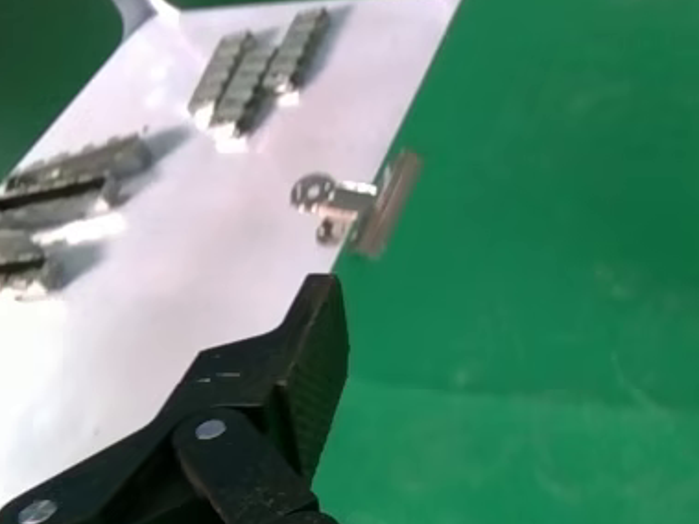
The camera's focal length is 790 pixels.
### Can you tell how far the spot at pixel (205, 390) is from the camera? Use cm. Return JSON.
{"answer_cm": 12.6}

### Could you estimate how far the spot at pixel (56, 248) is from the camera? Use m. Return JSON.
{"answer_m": 0.621}

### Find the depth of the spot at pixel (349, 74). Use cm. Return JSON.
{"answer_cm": 66.2}

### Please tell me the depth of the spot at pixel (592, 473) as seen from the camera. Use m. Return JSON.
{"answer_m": 0.284}

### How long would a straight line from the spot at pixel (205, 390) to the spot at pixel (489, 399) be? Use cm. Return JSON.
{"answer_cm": 21.3}

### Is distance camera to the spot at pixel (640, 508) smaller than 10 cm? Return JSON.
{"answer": false}

